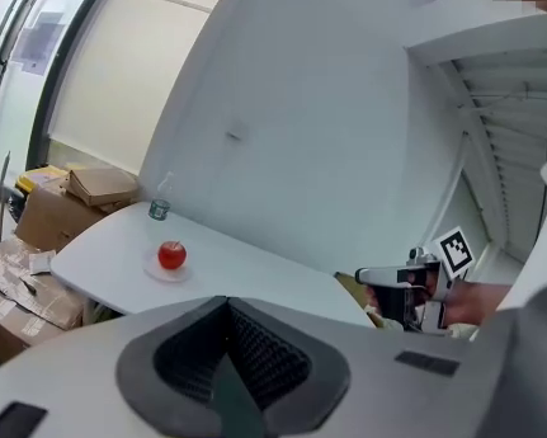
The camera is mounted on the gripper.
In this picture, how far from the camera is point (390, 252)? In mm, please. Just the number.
1537
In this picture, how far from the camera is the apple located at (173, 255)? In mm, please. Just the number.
445
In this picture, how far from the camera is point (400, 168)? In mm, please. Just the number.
1282
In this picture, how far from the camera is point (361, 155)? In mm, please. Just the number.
1125
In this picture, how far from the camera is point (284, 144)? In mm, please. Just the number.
942
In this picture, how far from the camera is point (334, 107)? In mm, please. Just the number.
968
